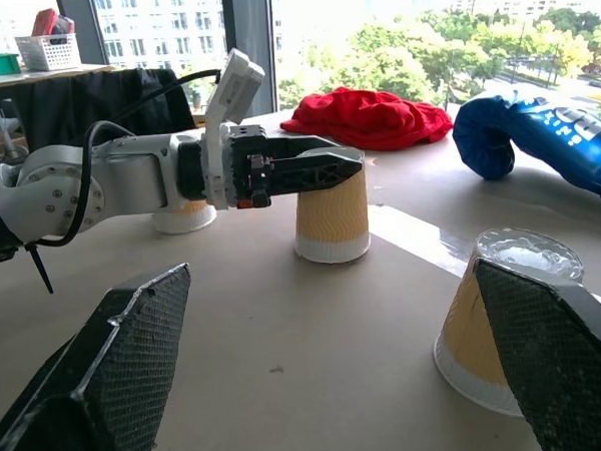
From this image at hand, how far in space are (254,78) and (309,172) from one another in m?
0.08

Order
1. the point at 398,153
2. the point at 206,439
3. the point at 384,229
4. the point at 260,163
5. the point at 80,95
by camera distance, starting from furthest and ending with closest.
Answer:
the point at 80,95, the point at 398,153, the point at 384,229, the point at 260,163, the point at 206,439

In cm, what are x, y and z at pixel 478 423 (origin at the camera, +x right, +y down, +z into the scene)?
(9.1, 10.2, 20.1)

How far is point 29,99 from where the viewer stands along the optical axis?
0.95m

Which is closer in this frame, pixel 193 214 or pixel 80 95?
pixel 193 214

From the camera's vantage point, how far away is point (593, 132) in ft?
1.29

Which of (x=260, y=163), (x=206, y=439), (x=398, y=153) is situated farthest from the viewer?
(x=398, y=153)

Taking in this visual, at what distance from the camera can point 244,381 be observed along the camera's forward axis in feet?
0.77

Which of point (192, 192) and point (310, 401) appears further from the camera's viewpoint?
point (192, 192)

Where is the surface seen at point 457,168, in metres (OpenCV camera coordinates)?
(0.205, -0.074, 0.522)

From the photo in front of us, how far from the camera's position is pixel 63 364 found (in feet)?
0.19

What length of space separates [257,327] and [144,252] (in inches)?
6.31

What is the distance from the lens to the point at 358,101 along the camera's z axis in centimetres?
61.8

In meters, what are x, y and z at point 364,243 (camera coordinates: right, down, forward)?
(0.055, 0.015, 0.346)

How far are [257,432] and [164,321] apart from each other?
0.495ft

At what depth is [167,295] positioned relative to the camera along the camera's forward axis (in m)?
0.09

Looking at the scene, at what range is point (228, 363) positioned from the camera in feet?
0.81

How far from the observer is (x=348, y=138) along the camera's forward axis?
24.07 inches

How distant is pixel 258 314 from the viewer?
28.8 centimetres

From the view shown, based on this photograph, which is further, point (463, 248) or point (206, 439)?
point (463, 248)

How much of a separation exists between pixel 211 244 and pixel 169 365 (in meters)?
0.30

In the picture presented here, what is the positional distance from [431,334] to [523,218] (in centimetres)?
20.2

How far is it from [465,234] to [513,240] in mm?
167
